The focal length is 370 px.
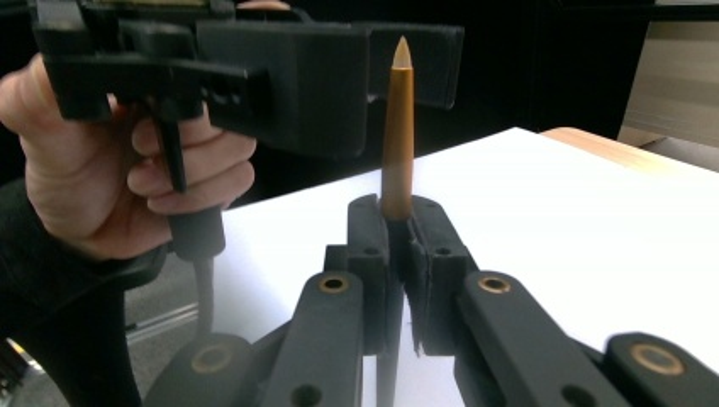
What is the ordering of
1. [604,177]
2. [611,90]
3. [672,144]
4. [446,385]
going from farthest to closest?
1. [672,144]
2. [611,90]
3. [604,177]
4. [446,385]

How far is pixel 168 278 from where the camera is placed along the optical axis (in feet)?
5.318

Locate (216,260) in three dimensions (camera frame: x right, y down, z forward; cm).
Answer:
(-16.1, 6.5, 41.6)

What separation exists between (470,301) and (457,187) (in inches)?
16.45

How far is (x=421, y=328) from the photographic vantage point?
82mm

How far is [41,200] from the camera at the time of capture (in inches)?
7.01

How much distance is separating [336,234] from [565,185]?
0.276 meters

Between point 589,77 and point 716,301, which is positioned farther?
point 589,77

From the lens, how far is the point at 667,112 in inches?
53.63

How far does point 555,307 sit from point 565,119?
1259 mm

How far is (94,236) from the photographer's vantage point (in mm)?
202

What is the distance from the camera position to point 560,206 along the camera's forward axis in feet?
1.314

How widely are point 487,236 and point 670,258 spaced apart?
5.88 inches

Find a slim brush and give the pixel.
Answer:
[399, 128]

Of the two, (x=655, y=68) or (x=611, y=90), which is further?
(x=655, y=68)

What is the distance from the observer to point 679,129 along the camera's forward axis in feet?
4.412

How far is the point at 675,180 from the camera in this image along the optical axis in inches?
17.35

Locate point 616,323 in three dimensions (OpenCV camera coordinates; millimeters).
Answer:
(187, 88, 266)
